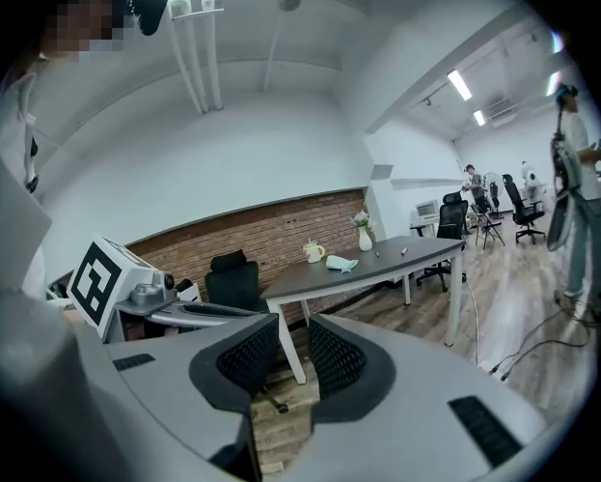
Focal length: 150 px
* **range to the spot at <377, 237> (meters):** 1.9
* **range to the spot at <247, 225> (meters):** 1.5
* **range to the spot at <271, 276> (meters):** 1.5
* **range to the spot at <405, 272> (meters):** 0.7
